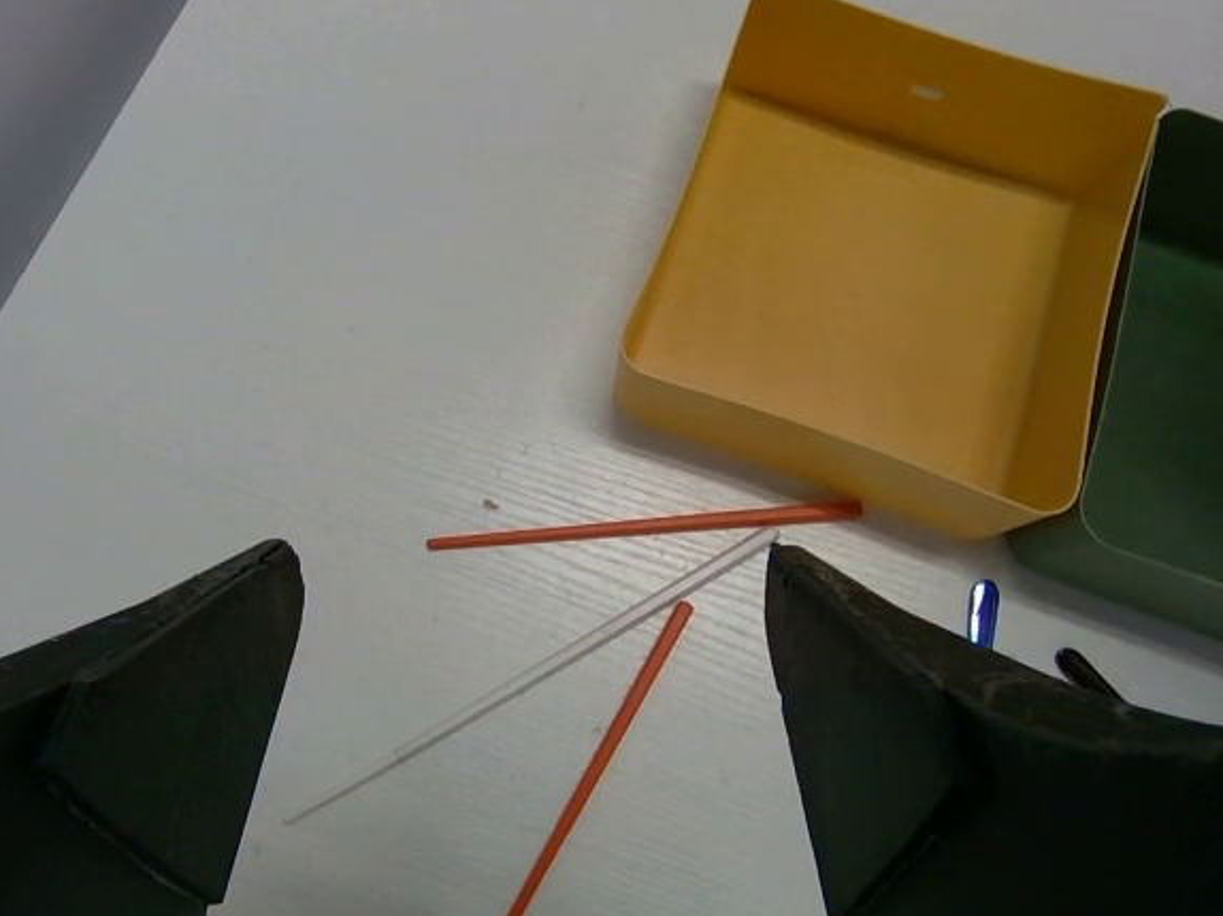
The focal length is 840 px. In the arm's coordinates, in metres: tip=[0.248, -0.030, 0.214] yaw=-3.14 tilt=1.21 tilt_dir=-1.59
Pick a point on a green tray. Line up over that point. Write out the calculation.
Green tray: at (1160, 533)
Spot straight below the gripper: (521, 668)
Offset right in the picture ≈ 0.279 m
Offset up in the picture ≈ 0.060 m
Picture right, in the arm's axes = (cos(yaw), sin(yaw)) = (cos(-3.14), sin(-3.14)) = (-1.000, -0.002)
Picture up, in the arm's axes = (-sin(yaw), cos(yaw)) = (0.002, -1.000)
Move = offset right × picture right + offset up × picture up = 0.279 × (-1.000, -0.002) + 0.060 × (0.002, -1.000) = (-0.279, -0.061) m
Goal = tip + move = (0.248, -0.030) + (-0.279, -0.061) = (-0.031, -0.091) m
Distance to move = √((-0.279)² + (-0.061)²) = 0.286 m
Already lined up (within 0.02 m)? 0.286 ≥ 0.02, so no
